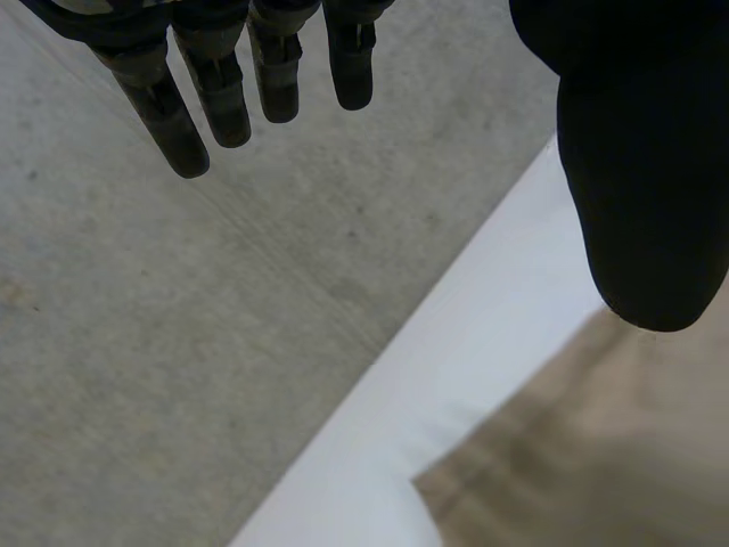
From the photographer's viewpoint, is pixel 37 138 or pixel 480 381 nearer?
pixel 480 381

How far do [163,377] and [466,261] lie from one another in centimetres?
45.2

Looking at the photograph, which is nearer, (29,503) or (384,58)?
(29,503)

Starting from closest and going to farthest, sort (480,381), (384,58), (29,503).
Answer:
1. (480,381)
2. (29,503)
3. (384,58)

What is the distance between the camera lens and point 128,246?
56.5 cm

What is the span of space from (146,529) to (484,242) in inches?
23.45

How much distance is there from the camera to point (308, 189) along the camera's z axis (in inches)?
25.58

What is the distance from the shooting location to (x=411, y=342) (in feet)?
1.994

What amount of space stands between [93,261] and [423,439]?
1.469ft

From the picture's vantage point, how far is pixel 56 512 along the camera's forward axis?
52.2cm

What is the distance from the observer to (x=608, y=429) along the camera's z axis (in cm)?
27.7

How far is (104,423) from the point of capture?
21.41 inches

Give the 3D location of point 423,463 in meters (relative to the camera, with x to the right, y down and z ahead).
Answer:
(0.050, 0.161, 0.387)

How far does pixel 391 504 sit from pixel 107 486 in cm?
38.0

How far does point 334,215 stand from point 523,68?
45.5cm

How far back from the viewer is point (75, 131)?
0.553 metres

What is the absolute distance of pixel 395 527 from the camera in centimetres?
35.0

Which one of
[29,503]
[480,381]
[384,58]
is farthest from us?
[384,58]

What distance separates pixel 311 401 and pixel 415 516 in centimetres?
31.1

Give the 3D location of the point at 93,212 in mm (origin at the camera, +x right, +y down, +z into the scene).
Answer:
(-339, -81, 554)

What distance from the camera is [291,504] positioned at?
52.9 centimetres

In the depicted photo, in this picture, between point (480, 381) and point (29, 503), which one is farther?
point (29, 503)

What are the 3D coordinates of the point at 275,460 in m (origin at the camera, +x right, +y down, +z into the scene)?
(-0.124, 0.251, 0.610)
